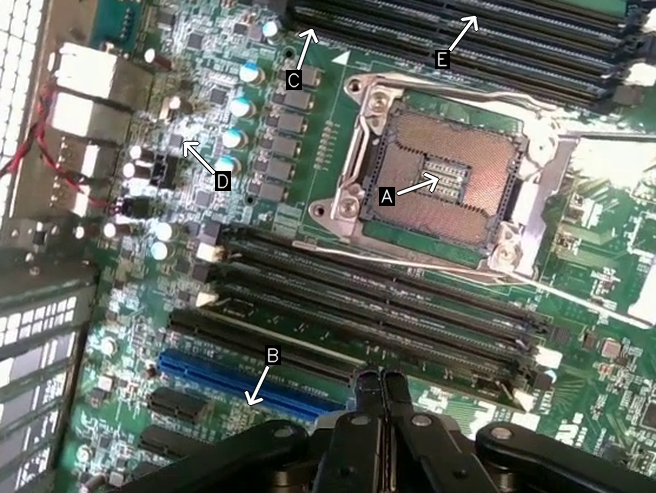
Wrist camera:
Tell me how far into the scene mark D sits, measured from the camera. 8.4 inches, roughly.
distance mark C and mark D About 3.0 inches.
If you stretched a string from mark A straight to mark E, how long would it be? About 2.7 inches apart.
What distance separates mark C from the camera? Looks like 7.7 inches.
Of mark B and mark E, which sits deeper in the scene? Mark B is further away.
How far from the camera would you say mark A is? Somewhere near 7.8 inches.
